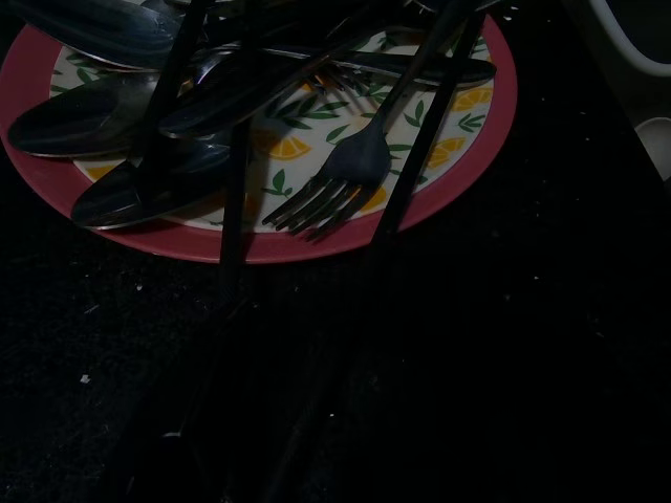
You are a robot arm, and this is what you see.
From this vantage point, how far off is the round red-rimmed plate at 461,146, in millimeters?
163 mm
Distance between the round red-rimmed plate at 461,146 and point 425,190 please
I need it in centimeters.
3 cm
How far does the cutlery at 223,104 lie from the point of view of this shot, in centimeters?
14 cm
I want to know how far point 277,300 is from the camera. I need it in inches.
6 in
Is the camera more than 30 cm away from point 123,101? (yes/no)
no
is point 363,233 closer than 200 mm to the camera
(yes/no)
yes
